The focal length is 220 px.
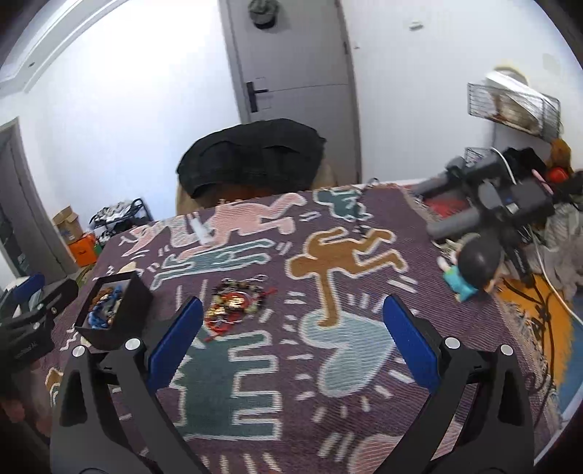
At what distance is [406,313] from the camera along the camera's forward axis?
87 millimetres

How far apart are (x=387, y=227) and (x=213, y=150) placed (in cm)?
55.0

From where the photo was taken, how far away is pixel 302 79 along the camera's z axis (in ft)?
4.431

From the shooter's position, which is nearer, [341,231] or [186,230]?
[341,231]

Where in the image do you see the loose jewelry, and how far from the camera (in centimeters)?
[237,303], 28.8 centimeters

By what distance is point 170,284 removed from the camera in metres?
0.340

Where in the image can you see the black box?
(113, 310)

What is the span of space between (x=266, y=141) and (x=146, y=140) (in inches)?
55.52

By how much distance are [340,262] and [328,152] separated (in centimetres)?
155.2

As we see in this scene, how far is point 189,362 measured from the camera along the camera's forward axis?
0.218m

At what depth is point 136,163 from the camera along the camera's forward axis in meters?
1.495

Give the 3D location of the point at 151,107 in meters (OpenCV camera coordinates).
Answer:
(-1.089, -0.978, 1.273)

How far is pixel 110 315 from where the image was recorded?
0.815ft

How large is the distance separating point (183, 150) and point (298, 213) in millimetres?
1507

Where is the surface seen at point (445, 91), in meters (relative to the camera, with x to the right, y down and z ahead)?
(0.607, -0.561, 0.595)

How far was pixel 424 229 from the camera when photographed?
0.355 meters

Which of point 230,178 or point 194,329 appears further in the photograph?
point 230,178

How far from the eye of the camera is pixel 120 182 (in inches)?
60.96

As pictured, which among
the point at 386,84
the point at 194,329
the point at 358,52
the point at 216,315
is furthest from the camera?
the point at 358,52

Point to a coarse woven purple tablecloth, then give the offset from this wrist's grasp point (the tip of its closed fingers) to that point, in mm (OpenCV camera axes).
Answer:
(328, 419), offset (33, 136, 23)
